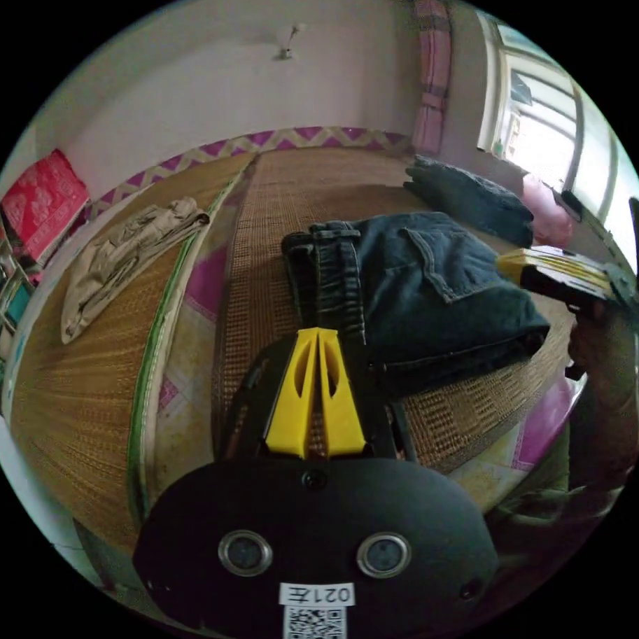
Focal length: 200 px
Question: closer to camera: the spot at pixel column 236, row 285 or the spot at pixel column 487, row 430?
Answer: Should be the spot at pixel column 487, row 430.

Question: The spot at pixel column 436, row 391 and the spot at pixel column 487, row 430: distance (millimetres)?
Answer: I get 103 millimeters.

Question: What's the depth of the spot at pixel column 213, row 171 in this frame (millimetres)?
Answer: Approximately 994 millimeters.

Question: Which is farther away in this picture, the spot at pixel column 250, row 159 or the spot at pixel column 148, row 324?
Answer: The spot at pixel column 250, row 159 sits farther back.

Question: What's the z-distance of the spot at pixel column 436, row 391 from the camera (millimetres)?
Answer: Somewhere near 220 millimeters.

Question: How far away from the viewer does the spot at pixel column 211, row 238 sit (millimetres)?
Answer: Maybe 461 millimeters.

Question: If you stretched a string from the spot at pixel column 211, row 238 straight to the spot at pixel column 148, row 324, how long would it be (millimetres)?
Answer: Around 294 millimeters, point to point.

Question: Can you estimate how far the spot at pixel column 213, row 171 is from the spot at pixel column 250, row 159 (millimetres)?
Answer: Around 303 millimeters.

